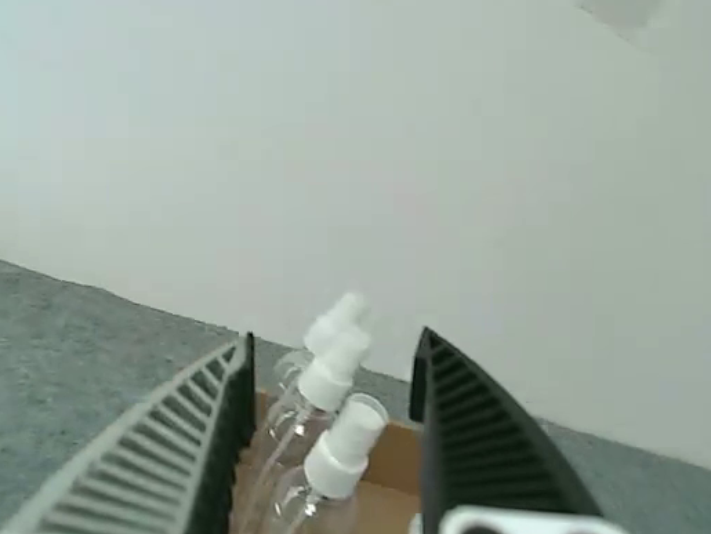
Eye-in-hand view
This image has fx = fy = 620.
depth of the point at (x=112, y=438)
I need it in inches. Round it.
About 4 inches
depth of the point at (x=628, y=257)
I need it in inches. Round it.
About 23 inches
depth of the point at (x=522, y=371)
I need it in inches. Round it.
About 26 inches
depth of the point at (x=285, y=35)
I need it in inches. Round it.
About 19 inches
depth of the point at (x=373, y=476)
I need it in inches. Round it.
About 16 inches
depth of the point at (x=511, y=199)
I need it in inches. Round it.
About 22 inches
